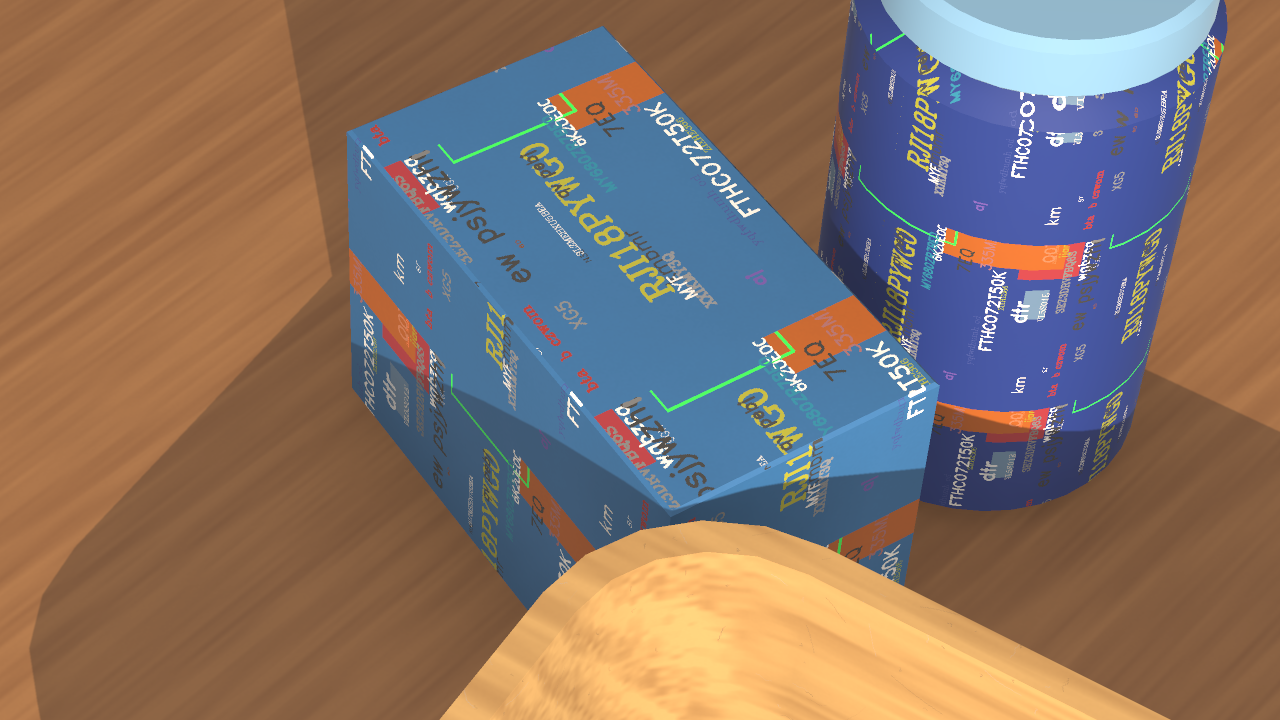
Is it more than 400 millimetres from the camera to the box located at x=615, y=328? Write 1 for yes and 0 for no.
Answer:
1
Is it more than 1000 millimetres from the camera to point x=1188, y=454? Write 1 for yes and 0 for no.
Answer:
0
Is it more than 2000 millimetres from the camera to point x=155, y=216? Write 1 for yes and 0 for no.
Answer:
0
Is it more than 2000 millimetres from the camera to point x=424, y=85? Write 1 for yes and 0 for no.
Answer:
0
